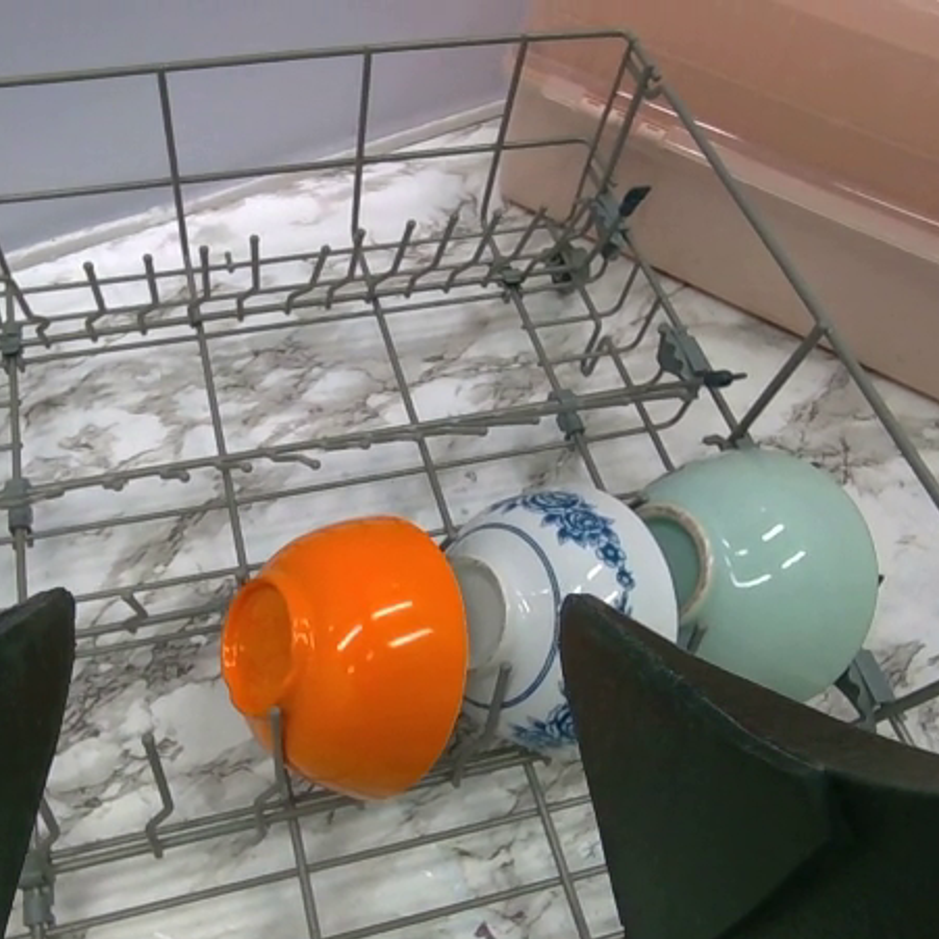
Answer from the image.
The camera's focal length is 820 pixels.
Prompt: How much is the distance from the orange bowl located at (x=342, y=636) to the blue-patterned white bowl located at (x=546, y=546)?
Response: 8.8 cm

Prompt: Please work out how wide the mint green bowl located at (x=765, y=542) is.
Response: 8.3 cm

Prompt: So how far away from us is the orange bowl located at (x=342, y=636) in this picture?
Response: 29.7 cm

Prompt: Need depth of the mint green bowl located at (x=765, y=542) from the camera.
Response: 32.1 cm

